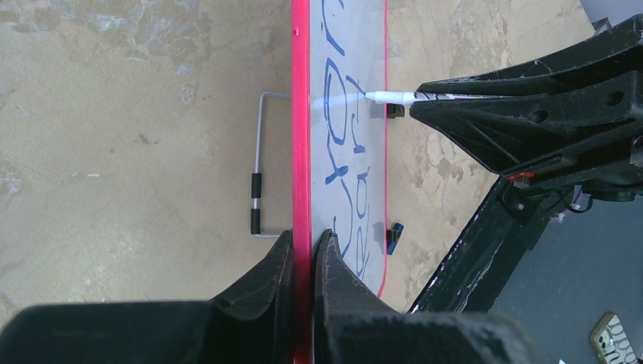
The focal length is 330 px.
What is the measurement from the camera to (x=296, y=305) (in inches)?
4.22

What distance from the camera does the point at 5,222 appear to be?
0.882 ft

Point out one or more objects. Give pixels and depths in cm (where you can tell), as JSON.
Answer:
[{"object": "wire stand", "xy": [258, 174]}, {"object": "marker", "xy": [395, 98], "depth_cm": 24.1}]

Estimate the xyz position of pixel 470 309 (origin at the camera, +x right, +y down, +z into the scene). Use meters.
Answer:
(0.205, 0.177, 0.461)

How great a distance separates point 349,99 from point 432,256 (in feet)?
1.053

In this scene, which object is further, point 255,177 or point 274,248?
point 255,177

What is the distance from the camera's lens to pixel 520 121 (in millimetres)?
184

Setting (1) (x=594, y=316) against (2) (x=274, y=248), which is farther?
(1) (x=594, y=316)

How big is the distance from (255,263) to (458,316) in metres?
0.335

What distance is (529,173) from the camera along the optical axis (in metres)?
0.218

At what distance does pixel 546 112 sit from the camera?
0.176m

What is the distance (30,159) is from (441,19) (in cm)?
48.1

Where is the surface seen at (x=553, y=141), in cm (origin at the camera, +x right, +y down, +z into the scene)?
(13.3, -2.5, 18.8)

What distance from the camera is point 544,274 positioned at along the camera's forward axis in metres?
0.521

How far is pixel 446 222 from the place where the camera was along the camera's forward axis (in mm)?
448

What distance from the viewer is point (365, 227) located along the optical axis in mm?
247

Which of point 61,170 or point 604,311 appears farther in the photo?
point 604,311

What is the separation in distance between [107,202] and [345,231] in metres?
0.242
